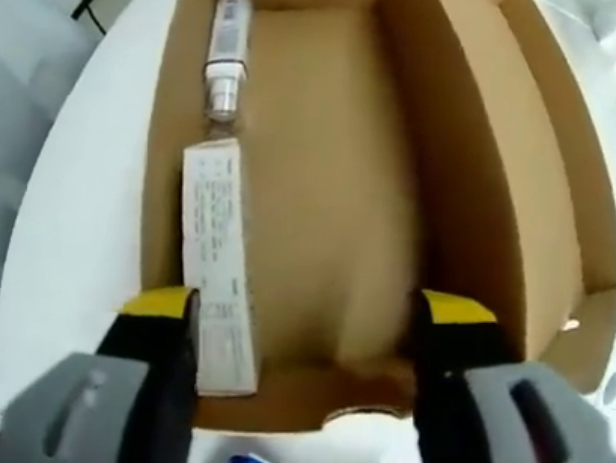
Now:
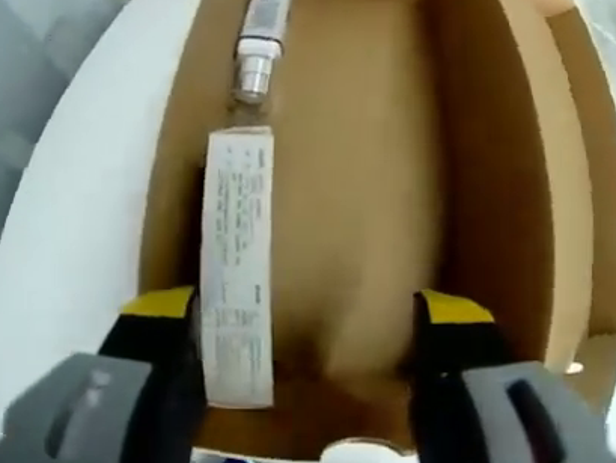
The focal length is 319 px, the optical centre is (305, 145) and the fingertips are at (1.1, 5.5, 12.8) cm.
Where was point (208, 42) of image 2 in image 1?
[179, 70]
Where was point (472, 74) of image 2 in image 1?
[422, 67]
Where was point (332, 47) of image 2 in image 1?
[292, 61]
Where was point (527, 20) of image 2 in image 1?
[475, 11]
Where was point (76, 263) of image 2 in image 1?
[78, 280]
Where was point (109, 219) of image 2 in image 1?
[105, 237]
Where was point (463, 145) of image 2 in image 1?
[425, 134]
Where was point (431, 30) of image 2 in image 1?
[386, 32]
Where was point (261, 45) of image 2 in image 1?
[226, 68]
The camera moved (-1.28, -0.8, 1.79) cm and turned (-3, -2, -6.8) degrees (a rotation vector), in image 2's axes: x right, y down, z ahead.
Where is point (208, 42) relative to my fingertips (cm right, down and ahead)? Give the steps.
Same point in image 1: (179, 70)
Lens distortion: too large to triangulate
Estimated depth ≈ 14.8 cm
Right of the camera ≈ -4.9 cm
Down from the camera ≈ -5.2 cm
From the fingertips = (right, down, depth) - fingertips = (-4.9, -5.2, 14.8) - (1.1, 5.5, 12.8) = (-6.0, -10.7, 2.0) cm
If I closed now, would that point be between the fingertips? no
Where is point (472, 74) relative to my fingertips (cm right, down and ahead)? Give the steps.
Same point in image 1: (422, 67)
Lens distortion: too large to triangulate
Estimated depth ≈ 17.7 cm
Right of the camera ≈ 10.4 cm
Down from the camera ≈ -4.5 cm
From the fingertips = (right, down, depth) - fingertips = (10.4, -4.5, 17.7) - (1.1, 5.5, 12.8) = (9.3, -10.0, 4.9) cm
If I closed now, would that point be between the fingertips? no
